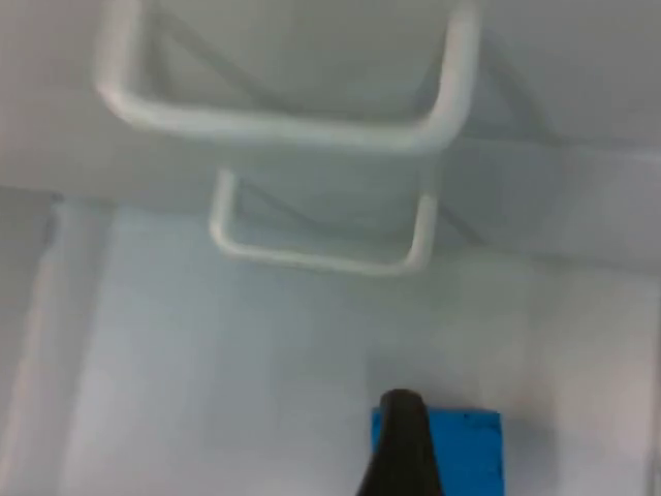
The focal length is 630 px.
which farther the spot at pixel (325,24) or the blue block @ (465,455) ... blue block @ (465,455)
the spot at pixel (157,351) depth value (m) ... 0.33
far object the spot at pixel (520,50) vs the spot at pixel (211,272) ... spot at pixel (211,272)
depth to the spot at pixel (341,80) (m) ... 0.14
